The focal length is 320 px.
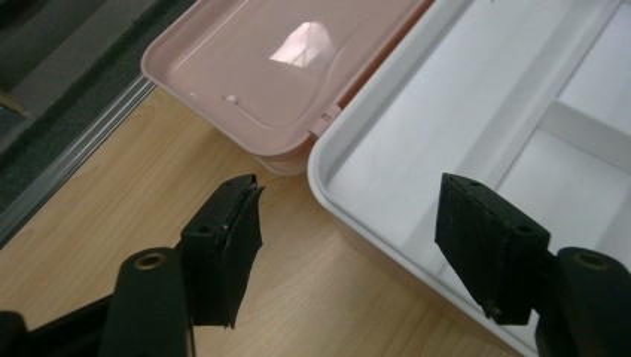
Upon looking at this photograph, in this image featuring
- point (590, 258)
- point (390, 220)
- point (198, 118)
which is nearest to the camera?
point (590, 258)

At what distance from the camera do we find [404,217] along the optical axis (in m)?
0.169

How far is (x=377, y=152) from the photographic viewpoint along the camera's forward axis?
18.0 centimetres

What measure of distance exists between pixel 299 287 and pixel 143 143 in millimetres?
219

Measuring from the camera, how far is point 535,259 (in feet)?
0.224

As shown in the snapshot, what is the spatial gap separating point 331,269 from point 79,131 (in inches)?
46.36

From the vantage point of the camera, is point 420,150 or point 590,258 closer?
point 590,258

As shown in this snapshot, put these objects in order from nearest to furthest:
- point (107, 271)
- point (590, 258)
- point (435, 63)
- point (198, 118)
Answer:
point (590, 258) < point (435, 63) < point (107, 271) < point (198, 118)

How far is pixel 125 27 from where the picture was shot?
1.211 metres

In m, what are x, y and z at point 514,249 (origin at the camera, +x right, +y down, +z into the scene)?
(0.042, 0.015, 0.068)

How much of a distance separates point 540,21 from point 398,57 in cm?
10.0

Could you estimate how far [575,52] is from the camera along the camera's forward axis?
0.188 meters

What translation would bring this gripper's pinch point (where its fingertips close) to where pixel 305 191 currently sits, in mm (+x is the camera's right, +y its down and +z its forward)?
(-19, 4, 178)

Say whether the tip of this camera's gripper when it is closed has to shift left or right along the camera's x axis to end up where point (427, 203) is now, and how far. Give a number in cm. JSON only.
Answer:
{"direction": "right", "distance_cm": 5.0}

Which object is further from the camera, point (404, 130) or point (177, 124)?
point (177, 124)

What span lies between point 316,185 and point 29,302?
313 millimetres

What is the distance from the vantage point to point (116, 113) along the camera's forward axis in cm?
109.1

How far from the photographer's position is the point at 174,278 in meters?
0.061

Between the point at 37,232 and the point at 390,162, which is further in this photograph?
the point at 37,232

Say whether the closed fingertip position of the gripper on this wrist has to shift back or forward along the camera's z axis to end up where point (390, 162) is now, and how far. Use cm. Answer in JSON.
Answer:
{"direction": "forward", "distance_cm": 6.4}

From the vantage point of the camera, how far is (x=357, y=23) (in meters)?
0.232

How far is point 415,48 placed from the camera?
18.6 centimetres

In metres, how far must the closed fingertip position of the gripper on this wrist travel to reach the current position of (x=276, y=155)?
0.072

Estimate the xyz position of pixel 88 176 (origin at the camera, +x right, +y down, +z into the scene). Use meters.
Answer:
(-0.233, -0.003, 0.328)

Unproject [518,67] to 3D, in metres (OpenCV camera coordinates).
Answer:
(0.120, -0.066, 0.189)

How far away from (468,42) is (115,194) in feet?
1.083

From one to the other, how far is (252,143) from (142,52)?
47.80 inches
